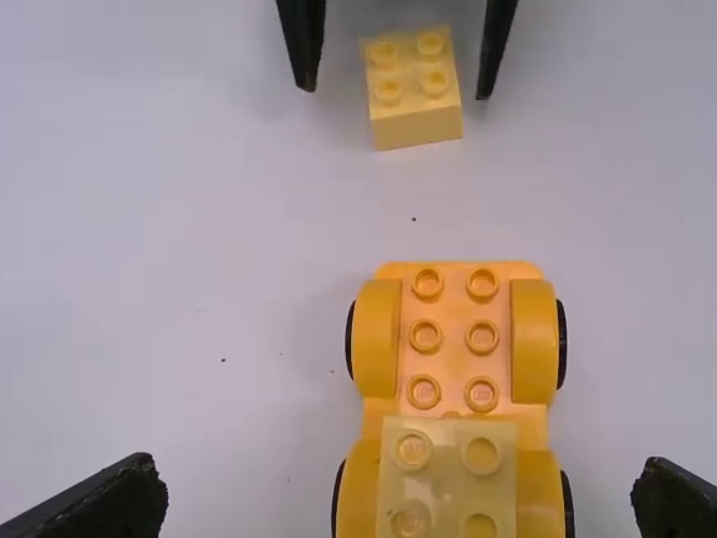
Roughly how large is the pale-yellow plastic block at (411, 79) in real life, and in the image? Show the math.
Physical size: about 4.1 cm
Endpoints: (404, 34), (421, 143)
Apparent size = sqrt((421 - 404)^2 + (143 - 34)^2) = 110 px
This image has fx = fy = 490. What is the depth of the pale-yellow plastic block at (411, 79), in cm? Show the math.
Depth = focal length * physical size / apparent size = 490 * 4.1 / 110 = 18.3 cm
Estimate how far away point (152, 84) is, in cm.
22.0
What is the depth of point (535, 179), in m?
0.176
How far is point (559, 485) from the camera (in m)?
0.120
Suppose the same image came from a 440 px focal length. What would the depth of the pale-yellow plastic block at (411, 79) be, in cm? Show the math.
Depth = focal length * physical size / apparent size = 440 * 4.1 / 110 = 16.4 cm
